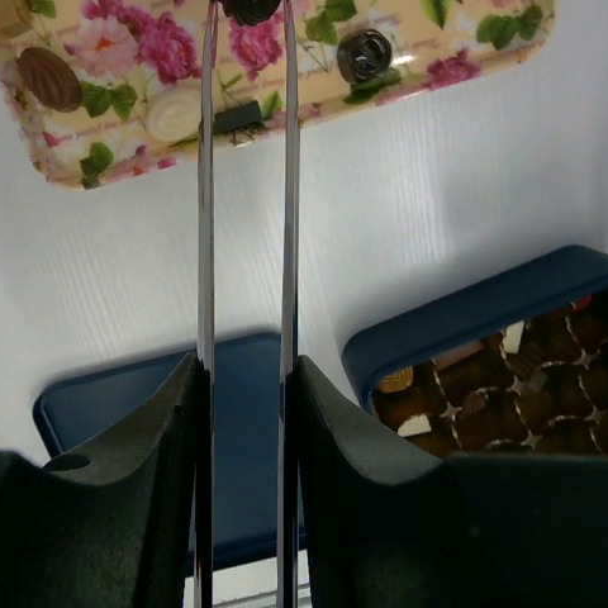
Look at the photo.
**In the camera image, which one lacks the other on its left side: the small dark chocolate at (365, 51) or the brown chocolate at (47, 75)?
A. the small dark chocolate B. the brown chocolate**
B

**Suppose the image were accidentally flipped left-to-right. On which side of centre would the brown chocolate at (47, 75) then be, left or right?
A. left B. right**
B

